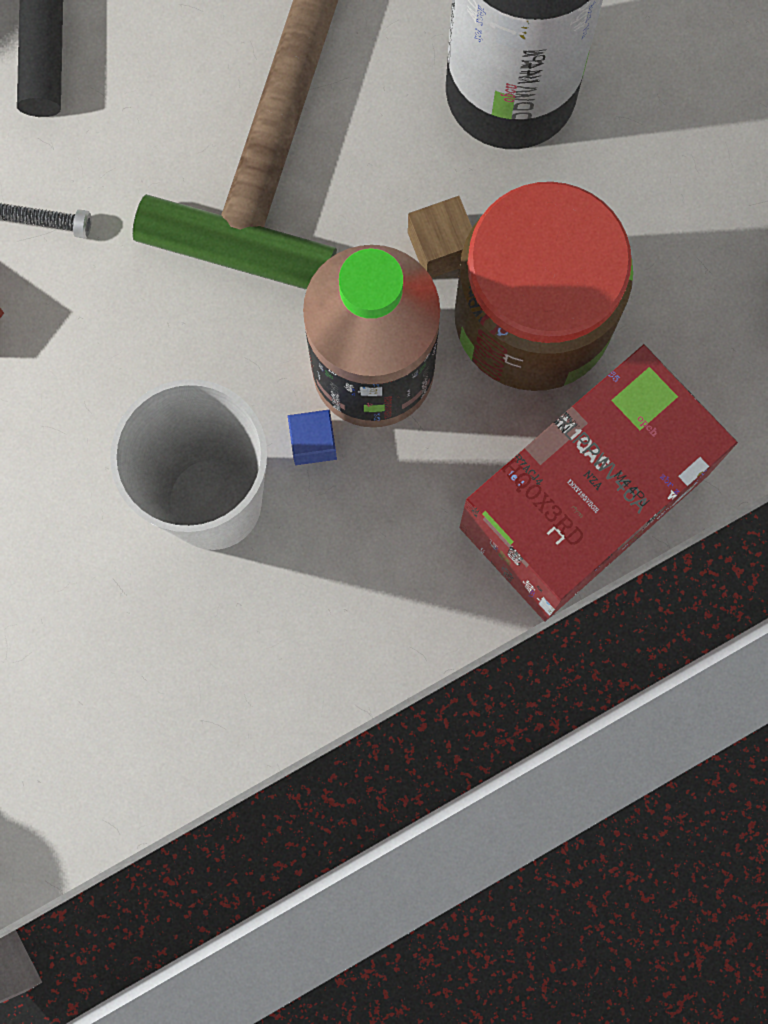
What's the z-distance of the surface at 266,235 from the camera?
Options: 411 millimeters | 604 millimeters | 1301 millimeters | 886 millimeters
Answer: 886 millimeters
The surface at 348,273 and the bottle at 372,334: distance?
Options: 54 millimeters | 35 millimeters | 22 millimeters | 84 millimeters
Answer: 35 millimeters
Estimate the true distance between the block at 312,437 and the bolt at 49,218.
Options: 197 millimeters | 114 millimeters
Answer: 197 millimeters
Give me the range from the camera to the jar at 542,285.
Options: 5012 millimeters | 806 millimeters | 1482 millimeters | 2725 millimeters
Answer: 806 millimeters
